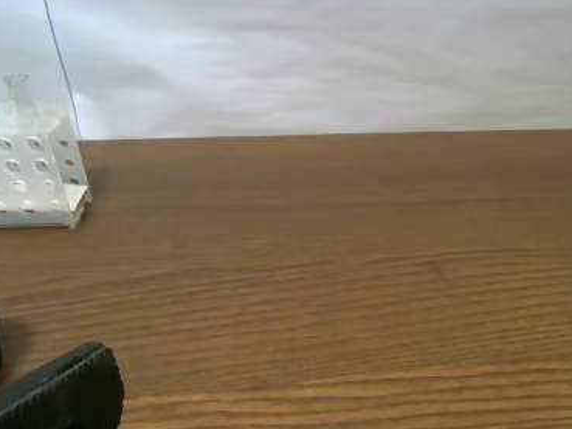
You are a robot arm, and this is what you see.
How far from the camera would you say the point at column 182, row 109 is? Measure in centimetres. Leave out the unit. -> 61
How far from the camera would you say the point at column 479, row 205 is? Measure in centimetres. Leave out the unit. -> 47
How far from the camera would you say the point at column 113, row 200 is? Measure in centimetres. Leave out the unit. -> 51
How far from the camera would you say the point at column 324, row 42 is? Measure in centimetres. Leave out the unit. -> 57
